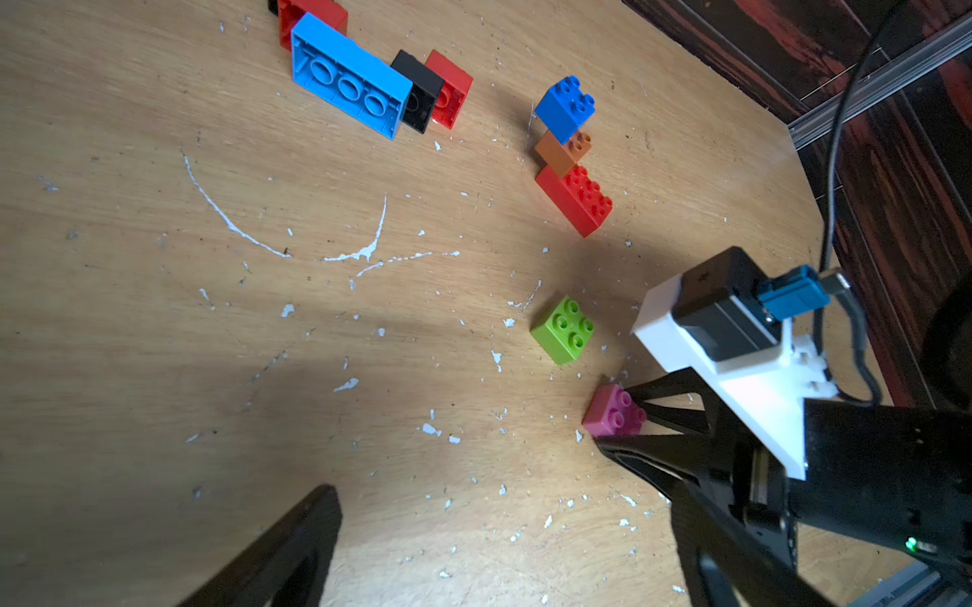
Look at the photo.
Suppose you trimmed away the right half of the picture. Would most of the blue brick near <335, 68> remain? yes
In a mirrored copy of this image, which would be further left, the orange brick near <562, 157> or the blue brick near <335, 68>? the orange brick
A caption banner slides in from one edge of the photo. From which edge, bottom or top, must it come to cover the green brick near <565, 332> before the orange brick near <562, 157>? bottom
